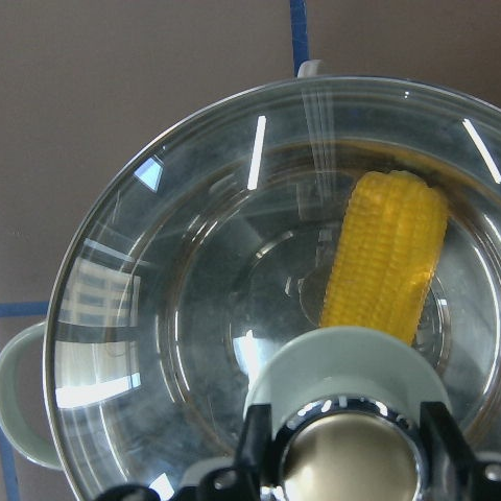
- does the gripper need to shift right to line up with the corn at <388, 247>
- Yes.
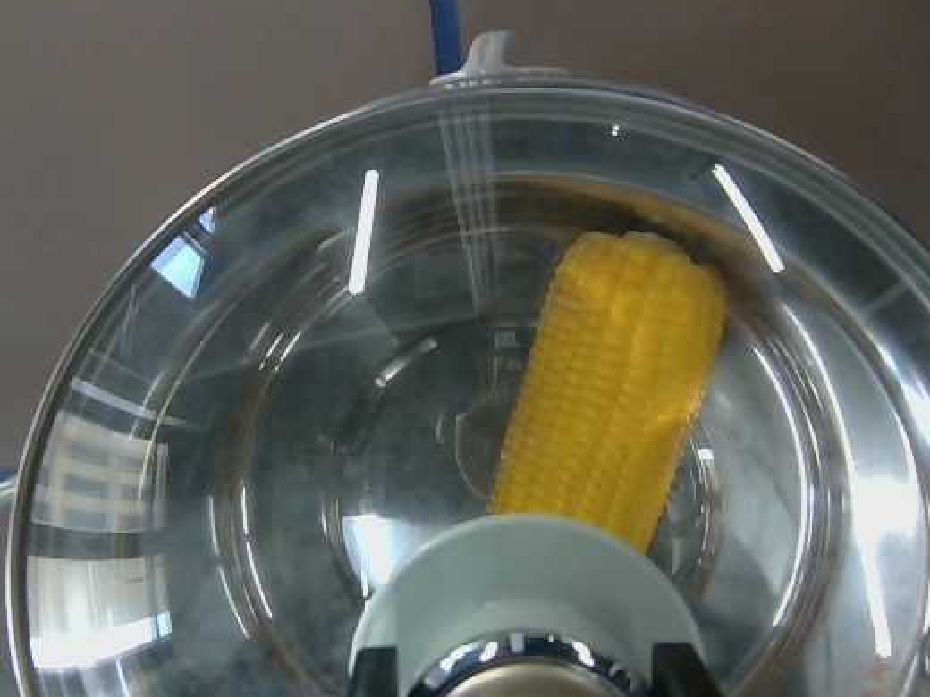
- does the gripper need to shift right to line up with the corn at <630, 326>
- Yes.
